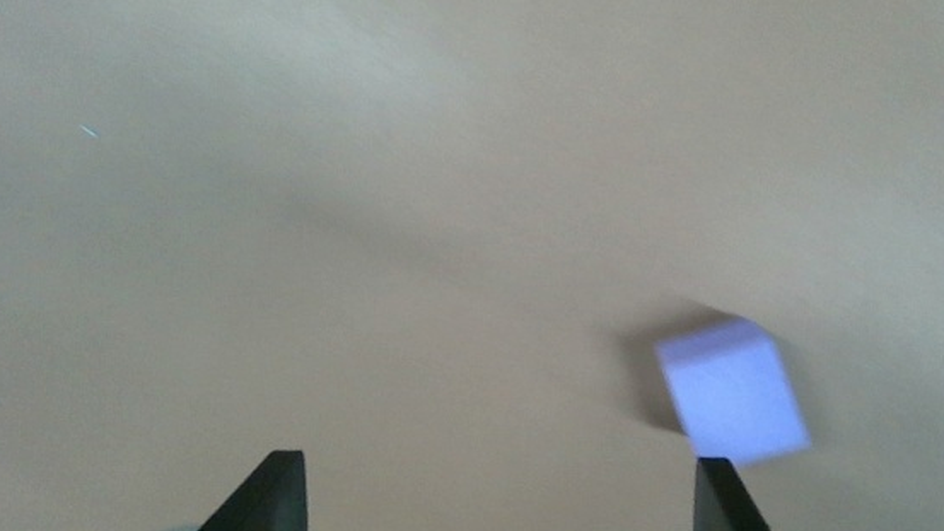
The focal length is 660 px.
Query: Does the purple block measure wider than 0.03 m across?
Result: yep
Query: Estimate how far from the lens the purple block is. Give it in m. Roughly is fine. Reply in plain English.
Result: About 0.35 m.
